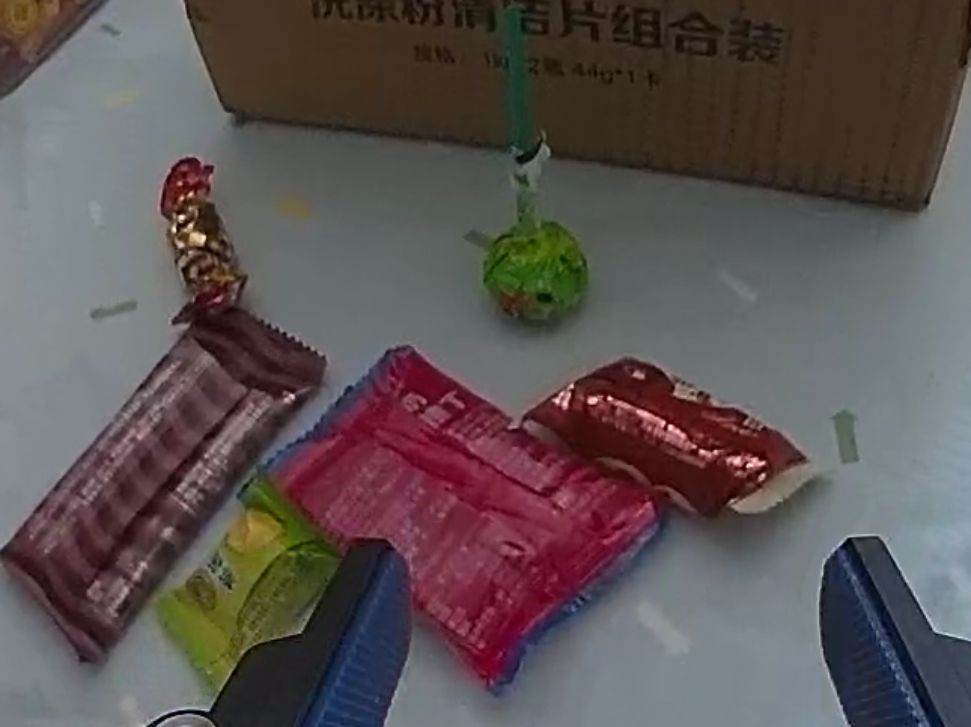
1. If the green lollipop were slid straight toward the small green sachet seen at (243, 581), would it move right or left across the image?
Left
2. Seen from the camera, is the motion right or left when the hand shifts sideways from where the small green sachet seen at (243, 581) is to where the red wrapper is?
Right
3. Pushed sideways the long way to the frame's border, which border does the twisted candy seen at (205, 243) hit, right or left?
Right
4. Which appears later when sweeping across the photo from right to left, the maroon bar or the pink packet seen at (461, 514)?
The maroon bar
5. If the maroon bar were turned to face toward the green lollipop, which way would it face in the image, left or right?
Right
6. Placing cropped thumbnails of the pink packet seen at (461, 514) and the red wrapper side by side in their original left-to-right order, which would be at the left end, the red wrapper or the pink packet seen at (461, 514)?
The pink packet
